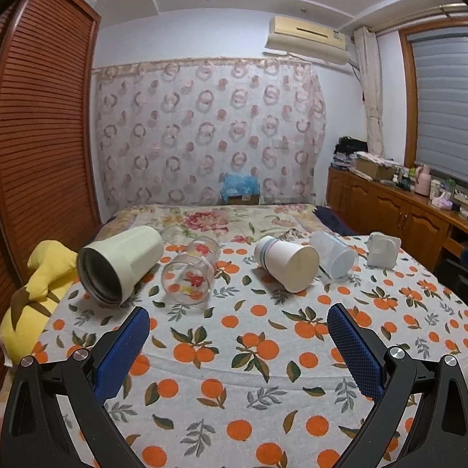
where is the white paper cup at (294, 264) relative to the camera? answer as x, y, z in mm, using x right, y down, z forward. (73, 25, 285)
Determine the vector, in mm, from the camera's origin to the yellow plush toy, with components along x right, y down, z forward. (-453, 61, 423)
